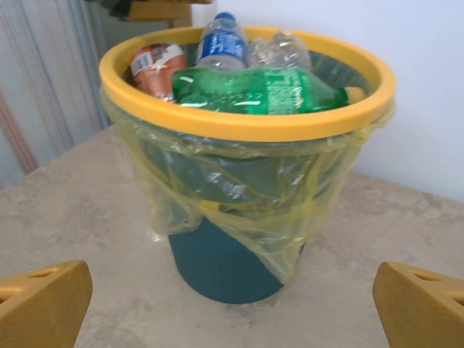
How far forward is the blue label, measured from the fingertips along where the gripper points?

9.8 inches.

How far forward is the bin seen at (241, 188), measured from the fingertips along where the gripper points?

4.9 inches.

How far forward is the green bottle, measured from the fingertips along where the gripper points?

5.6 inches.

Sideways distance, fingertips to the blue label?

0.5 inches to the left.

How far should the hand move laterally to line up with the green bottle?

0.7 inches to the right.

